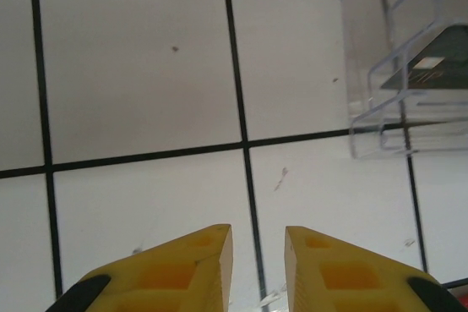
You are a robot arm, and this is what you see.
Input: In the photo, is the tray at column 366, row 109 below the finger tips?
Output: no
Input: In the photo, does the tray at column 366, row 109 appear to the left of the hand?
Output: no
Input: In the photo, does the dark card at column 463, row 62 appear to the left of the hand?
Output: no
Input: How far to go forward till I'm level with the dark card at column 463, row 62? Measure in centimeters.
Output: approximately 8.4 centimeters
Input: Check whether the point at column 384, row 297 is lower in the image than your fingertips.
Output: yes
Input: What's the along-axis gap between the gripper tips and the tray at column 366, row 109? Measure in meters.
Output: approximately 0.113 meters
